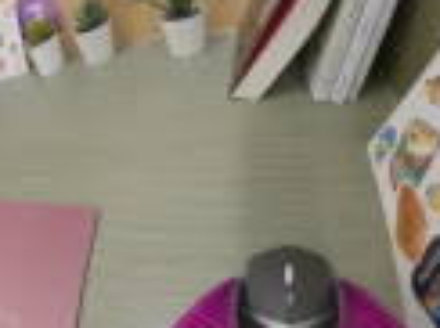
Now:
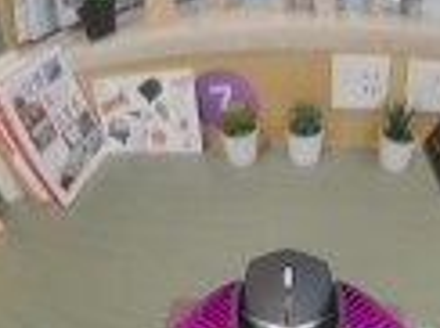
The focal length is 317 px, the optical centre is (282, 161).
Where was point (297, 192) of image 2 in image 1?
[73, 91]
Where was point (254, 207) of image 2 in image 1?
[34, 110]
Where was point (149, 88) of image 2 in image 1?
out of view
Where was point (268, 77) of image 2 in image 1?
out of view
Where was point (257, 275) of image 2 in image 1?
moved
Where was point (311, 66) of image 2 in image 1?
out of view
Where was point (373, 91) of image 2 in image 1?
out of view
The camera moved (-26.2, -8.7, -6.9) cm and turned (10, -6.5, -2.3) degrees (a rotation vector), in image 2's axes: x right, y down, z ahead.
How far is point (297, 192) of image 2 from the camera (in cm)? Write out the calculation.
Match in image 1: (73, 91)
Lens distortion: too large to triangulate
Depth ~ 46.6 cm
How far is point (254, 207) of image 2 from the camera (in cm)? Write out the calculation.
Match in image 1: (34, 110)
Lens distortion: too large to triangulate
Depth ~ 44.7 cm
